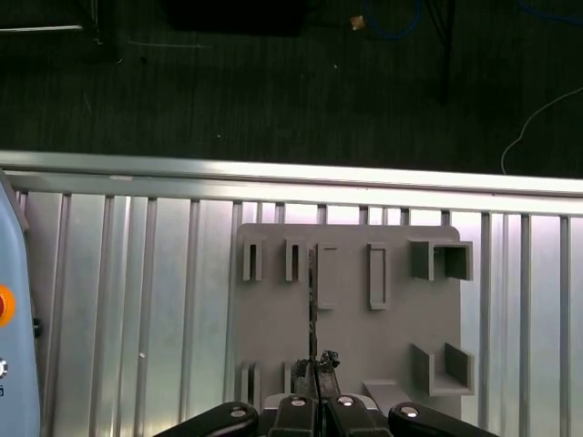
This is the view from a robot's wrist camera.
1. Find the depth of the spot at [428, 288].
33.4 cm
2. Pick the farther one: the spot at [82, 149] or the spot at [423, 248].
the spot at [82, 149]
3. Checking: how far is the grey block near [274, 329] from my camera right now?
32.7 cm
